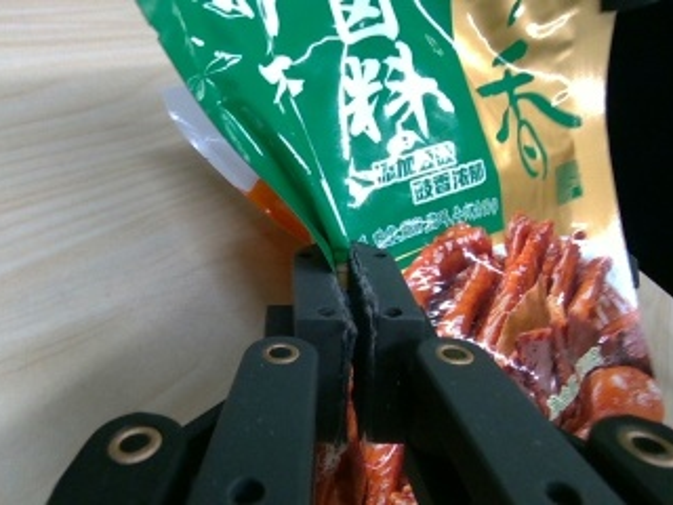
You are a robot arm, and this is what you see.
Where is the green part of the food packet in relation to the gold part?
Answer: To the left of it
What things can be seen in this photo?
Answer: A green and gold food packet, a black gripper, part of a white and orange item behind the packet, and a light wood-grain surface.
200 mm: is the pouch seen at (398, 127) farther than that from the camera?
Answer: No.
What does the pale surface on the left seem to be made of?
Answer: Wood or wood-look laminate
